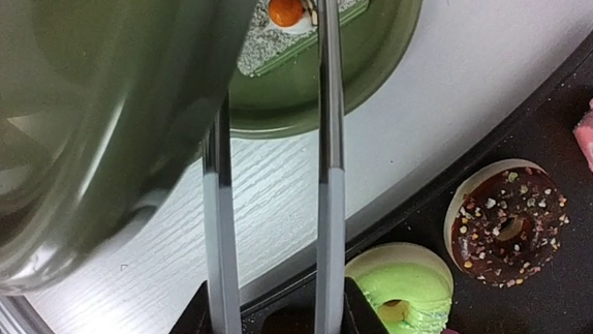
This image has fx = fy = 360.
Q: In the camera's view, shifting the gripper which way, left or right, would narrow the sideways gap to the chocolate doughnut @ column 479, row 229?
A: right
Q: Facing the lens head-on, would the chocolate doughnut @ column 479, row 229 be off to your right or left?
A: left
Q: If the camera pans left, does the green doughnut @ column 407, row 269 leave the frame earlier or later than whatever is at the centre right now?
A: earlier
